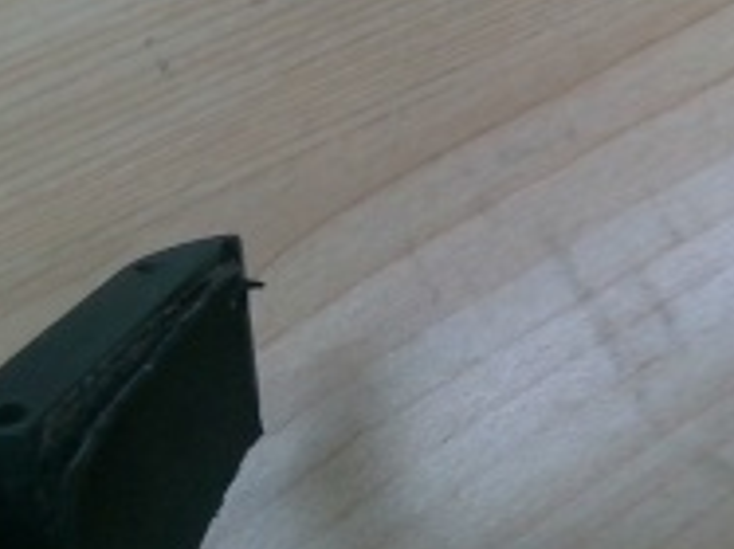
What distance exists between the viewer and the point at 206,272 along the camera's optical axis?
8.6cm

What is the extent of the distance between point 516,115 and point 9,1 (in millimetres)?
94

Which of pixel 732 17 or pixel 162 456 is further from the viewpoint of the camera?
pixel 732 17

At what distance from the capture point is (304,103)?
141 millimetres

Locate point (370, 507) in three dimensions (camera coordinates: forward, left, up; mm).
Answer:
(119, -1, -31)

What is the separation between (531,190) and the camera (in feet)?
0.418

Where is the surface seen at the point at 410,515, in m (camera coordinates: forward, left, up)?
(0.117, -0.006, -0.032)

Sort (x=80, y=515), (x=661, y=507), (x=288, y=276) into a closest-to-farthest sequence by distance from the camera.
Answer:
(x=80, y=515) → (x=661, y=507) → (x=288, y=276)

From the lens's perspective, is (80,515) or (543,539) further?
(543,539)

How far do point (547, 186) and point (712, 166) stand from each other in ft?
0.083

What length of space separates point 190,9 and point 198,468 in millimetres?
94

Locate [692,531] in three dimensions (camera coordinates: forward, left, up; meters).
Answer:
(0.107, -0.042, -0.034)

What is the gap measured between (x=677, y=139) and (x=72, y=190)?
0.315 ft

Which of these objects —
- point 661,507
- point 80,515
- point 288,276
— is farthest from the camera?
point 288,276

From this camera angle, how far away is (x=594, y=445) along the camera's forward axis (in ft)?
0.373

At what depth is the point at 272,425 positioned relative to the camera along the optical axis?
0.125 m

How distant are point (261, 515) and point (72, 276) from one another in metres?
0.048

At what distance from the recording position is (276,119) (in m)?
0.142

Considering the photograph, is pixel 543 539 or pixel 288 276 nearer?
pixel 543 539

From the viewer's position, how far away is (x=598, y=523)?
111 mm

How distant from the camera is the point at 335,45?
0.144m

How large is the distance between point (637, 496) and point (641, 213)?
0.041 meters

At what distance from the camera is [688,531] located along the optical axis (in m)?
0.107
